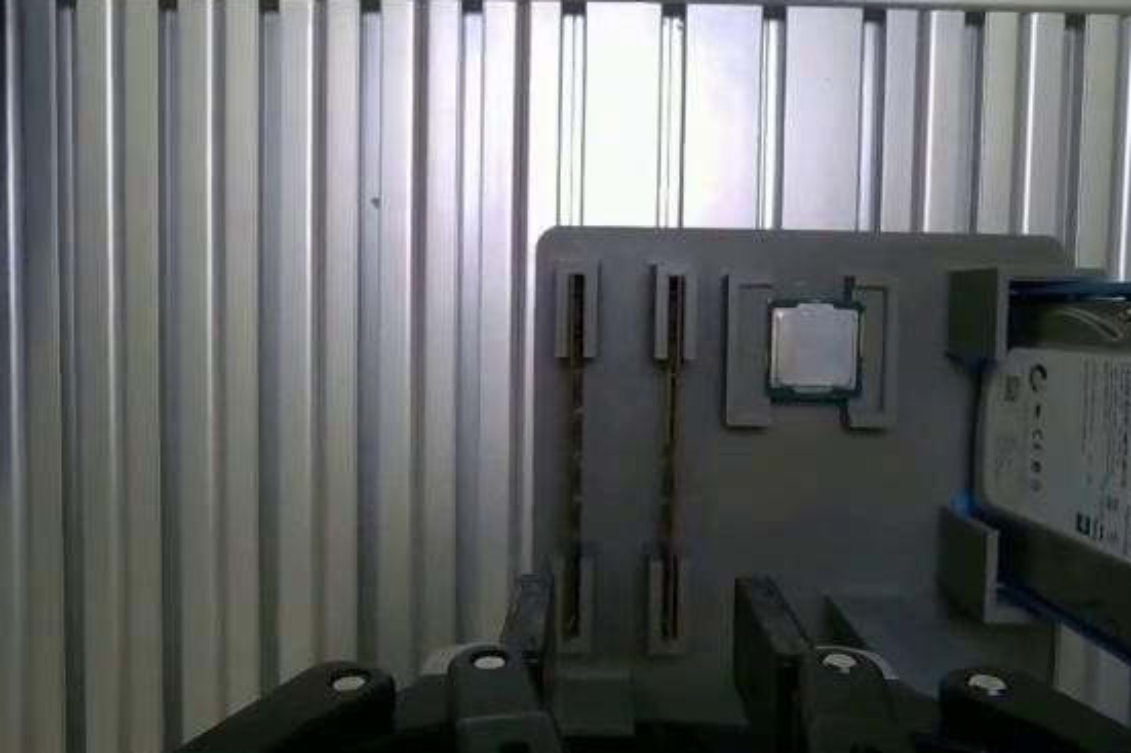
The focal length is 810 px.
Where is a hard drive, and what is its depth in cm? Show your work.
Pixel: (1109, 474)
Opposite edges: (1109, 296), (1109, 643)
Apparent size = 643 − 296 = 347 px
Physical size ≈ 10.2 cm
Distance = focal length × physical size ÷ apparent size = 810 × 10.2 ÷ 347 = 23.8 cm
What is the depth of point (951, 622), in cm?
31.9
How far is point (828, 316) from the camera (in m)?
0.301
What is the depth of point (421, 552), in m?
0.324
